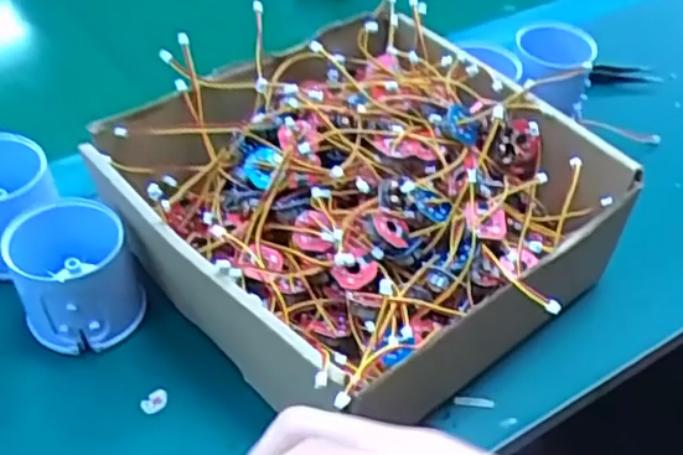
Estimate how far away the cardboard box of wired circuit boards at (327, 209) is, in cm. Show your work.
Opposite edges: (182, 36), (493, 365)
True span ≈ 23.0 cm
Span in pixels = √((493 - 182)² + (365 - 36)²) = 453 px
Focal length ≈ 770 px
Depth = focal length · true span / span in pixels = 770 · 23.0 / 453 = 39.1 cm
